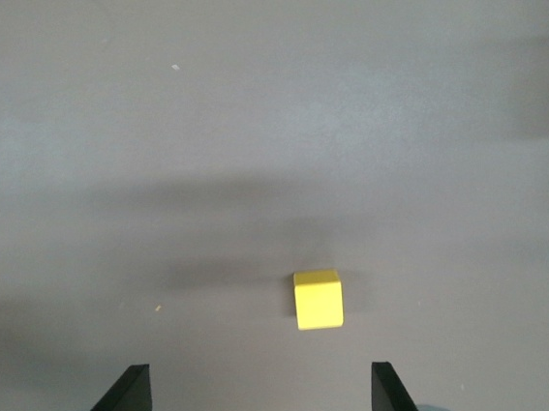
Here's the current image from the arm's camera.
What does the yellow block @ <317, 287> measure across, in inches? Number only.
2.0
